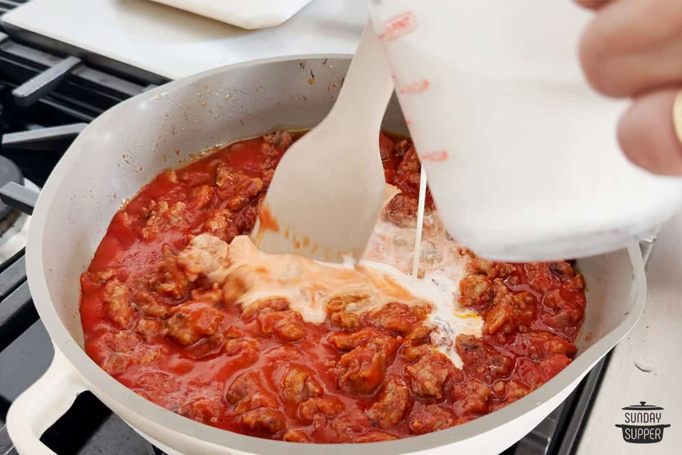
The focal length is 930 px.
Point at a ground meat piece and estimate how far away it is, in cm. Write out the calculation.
Location: (354, 338)
Edges: (330, 342), (385, 333)
Span in the image = sqrt((385 - 330)^2 + (342 - 333)^2) = 56 px
True span ≈ 2.6 cm
Distance from the camera = focal length * true span / span in the image = 930 * 2.6 / 56 = 43.2 cm
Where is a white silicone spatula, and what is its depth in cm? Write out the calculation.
Location: (333, 170)
Edges: (300, 252), (379, 44)
Span in the image = sqrt((379 - 300)^2 + (252 - 44)^2) = 222 px
True span ≈ 11.3 cm
Distance from the camera = focal length * true span / span in the image = 930 * 11.3 / 222 = 47.3 cm
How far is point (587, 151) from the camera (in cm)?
28.3
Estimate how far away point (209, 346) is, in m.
0.439
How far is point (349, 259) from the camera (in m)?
0.477
